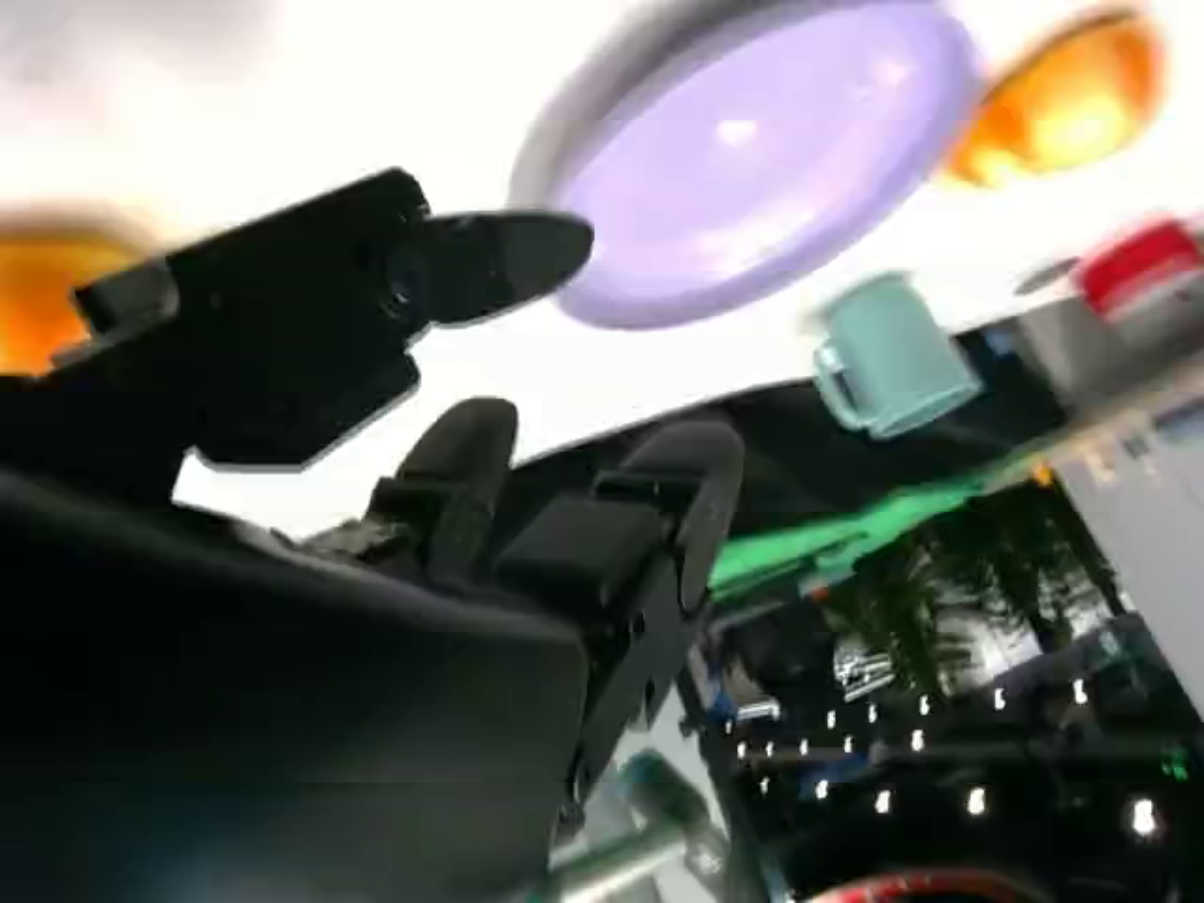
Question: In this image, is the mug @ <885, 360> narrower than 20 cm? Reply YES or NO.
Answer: YES

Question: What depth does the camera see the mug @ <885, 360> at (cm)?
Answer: The mug @ <885, 360> sits about 51.1 cm away.

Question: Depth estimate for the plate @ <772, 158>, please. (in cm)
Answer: Roughly 33.3 cm from the viewpoint.

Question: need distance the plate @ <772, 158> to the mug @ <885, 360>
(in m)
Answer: Roughly 0.225 m.

